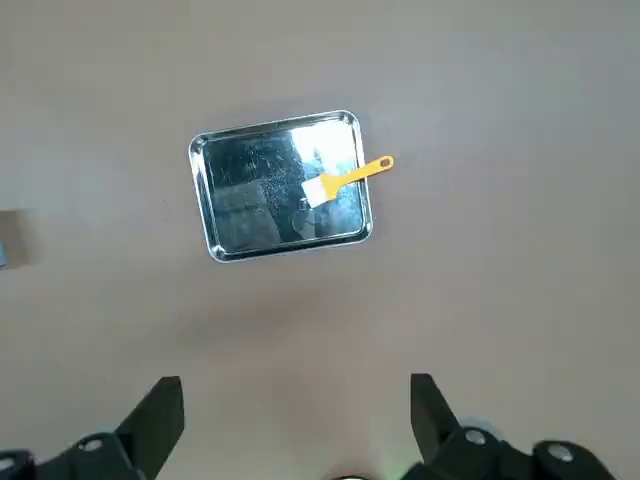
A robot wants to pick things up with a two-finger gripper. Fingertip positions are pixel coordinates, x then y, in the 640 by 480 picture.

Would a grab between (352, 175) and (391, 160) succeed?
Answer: No

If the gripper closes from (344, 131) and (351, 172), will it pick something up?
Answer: No

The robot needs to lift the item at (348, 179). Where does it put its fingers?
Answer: [[359, 160], [368, 184]]

